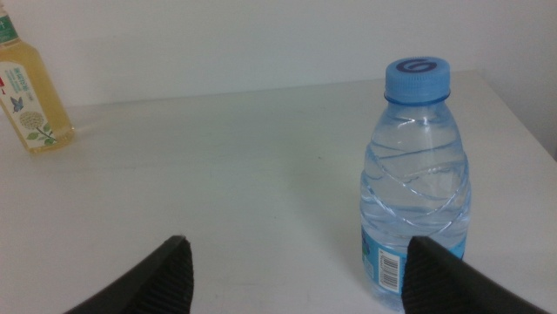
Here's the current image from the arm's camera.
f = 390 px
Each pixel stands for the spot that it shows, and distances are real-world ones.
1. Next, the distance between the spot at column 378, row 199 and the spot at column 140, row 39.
About 0.520 m
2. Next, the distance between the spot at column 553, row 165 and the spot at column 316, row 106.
About 0.286 m
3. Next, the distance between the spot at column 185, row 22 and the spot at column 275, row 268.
About 0.423 m
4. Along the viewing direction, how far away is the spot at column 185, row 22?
About 0.592 m
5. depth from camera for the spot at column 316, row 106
About 0.556 m
